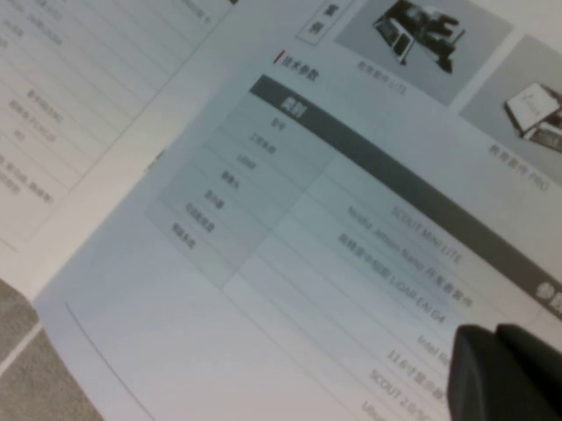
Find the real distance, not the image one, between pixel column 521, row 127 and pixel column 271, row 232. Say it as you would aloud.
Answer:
Eight centimetres.
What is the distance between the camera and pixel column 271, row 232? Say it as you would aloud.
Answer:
Seventeen centimetres.
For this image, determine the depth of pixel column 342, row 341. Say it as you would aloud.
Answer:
Sixteen centimetres.
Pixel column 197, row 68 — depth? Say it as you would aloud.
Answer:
Eighteen centimetres.
